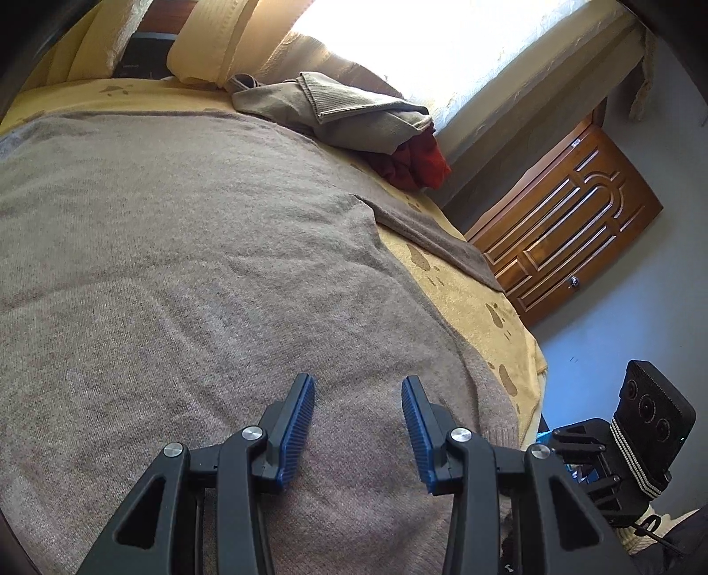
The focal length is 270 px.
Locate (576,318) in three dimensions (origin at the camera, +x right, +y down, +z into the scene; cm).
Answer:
(142.7, 5.2, 134.4)

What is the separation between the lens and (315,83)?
0.313 meters

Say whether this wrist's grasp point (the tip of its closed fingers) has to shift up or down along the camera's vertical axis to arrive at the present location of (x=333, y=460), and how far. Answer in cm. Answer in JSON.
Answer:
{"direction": "down", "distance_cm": 2.8}

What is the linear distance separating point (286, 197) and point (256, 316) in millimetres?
124

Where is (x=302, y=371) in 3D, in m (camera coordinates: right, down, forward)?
(-0.025, 0.029, 0.125)

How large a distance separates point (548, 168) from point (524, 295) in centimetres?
92.7

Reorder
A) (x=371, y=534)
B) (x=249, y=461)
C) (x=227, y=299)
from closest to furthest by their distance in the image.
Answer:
(x=249, y=461) → (x=371, y=534) → (x=227, y=299)

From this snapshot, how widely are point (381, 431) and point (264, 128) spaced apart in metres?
0.350

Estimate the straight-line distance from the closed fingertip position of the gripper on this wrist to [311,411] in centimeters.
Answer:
2.9

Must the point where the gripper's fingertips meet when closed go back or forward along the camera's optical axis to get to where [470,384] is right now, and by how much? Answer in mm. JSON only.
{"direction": "forward", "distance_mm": 77}

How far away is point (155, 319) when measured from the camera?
9.2 centimetres

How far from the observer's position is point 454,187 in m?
0.794

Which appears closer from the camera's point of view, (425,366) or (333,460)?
(333,460)

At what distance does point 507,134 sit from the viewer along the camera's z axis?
0.634 m

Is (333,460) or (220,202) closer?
(333,460)

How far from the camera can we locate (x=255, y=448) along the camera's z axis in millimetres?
72

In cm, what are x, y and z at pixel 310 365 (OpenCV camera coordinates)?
(-2.2, 2.7, 13.0)

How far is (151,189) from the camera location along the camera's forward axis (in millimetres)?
125

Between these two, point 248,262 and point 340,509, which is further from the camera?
point 248,262

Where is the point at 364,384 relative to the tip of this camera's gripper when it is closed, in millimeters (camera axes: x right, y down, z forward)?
(4, 4, 9)

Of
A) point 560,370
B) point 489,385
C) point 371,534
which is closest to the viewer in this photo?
point 371,534

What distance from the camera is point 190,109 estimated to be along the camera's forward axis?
22.2 centimetres

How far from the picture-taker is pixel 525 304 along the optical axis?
63.66 inches

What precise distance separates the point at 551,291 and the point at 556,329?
0.255 meters

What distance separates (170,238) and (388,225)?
238mm

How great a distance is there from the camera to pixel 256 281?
5.49 inches
